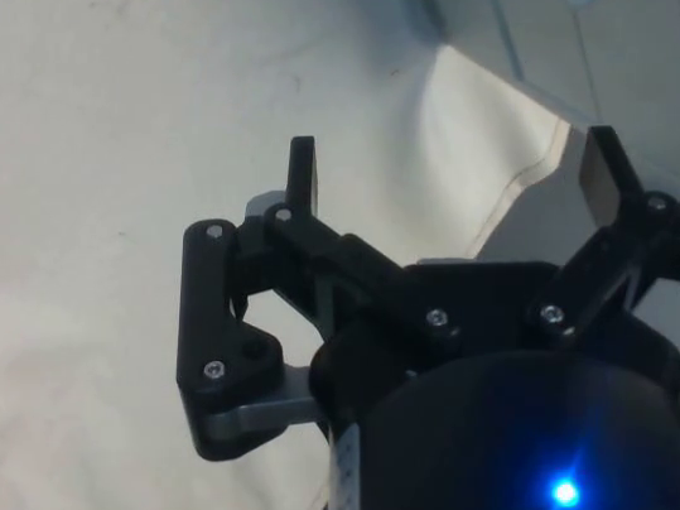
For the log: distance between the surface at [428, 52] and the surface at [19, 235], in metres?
0.316
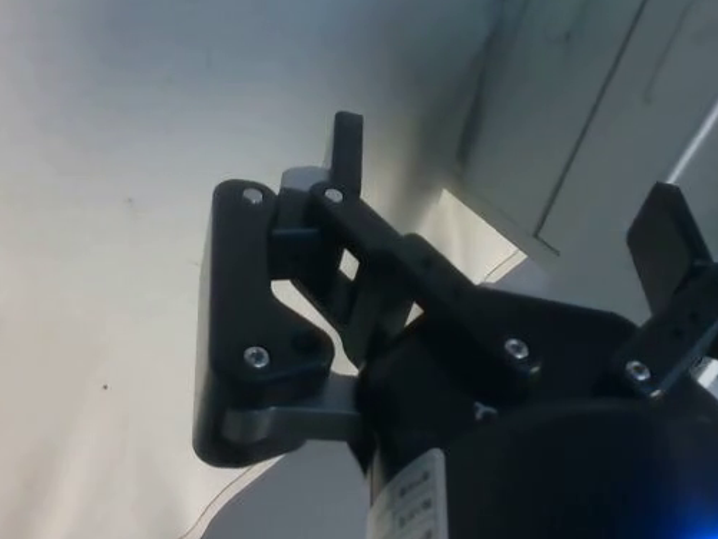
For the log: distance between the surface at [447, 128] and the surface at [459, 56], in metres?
0.056
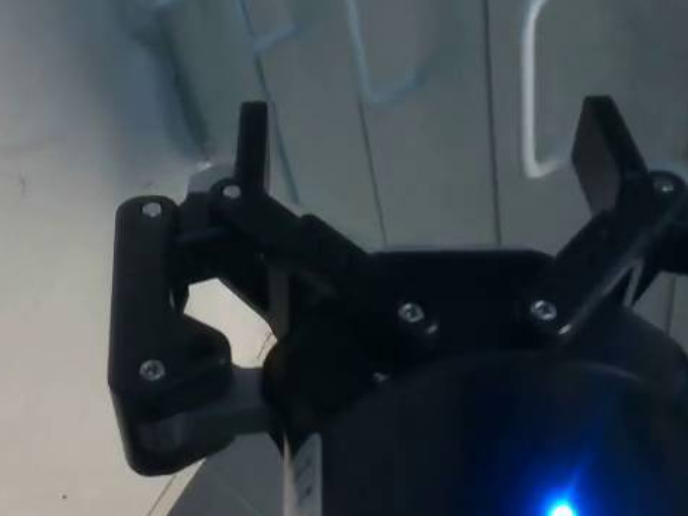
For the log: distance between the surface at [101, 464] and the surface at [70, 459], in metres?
0.028
